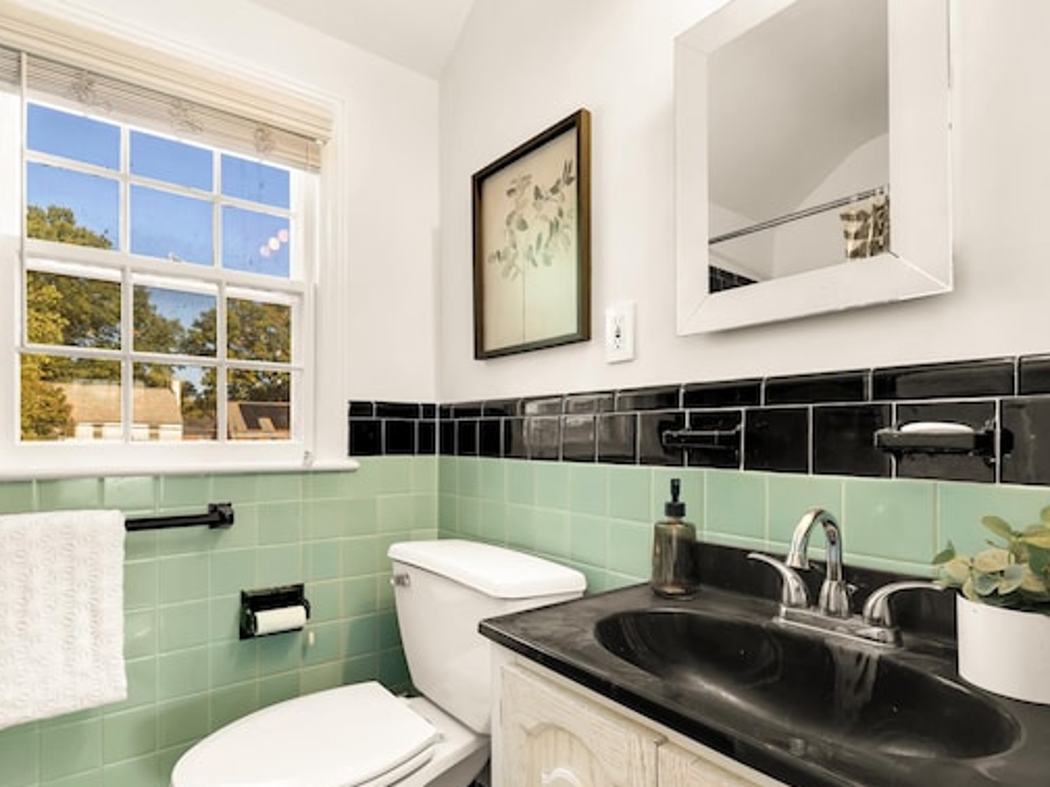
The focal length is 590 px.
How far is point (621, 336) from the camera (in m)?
1.342
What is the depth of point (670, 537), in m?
1.147
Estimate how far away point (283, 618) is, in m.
1.589
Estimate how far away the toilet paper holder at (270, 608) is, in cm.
159.7
